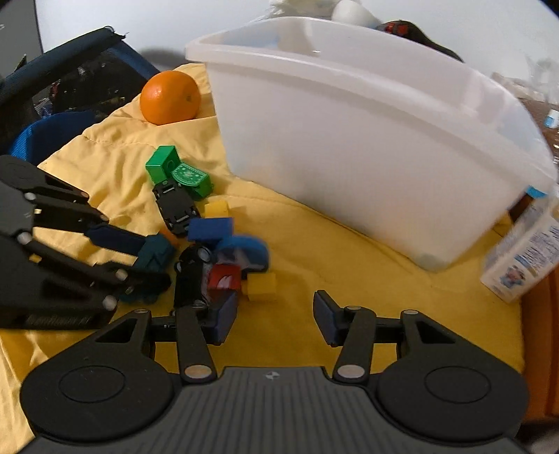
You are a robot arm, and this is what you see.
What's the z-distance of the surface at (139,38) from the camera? 69.7 cm
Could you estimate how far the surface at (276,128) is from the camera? 18.0 cm
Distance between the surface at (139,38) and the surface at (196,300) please 113.2 cm
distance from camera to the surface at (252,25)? 18.9 cm
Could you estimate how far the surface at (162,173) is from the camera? 22.0 cm
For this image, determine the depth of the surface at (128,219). 21.2 cm
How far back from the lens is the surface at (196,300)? 15.6 cm
